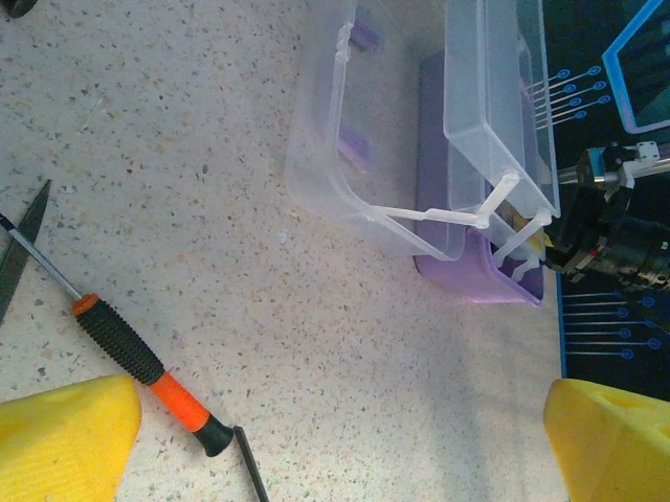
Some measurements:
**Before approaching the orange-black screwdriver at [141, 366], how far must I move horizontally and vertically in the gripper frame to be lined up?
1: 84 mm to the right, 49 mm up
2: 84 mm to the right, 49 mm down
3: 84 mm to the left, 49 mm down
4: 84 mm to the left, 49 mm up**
3

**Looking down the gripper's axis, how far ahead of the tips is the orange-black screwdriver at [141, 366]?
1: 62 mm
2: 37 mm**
1

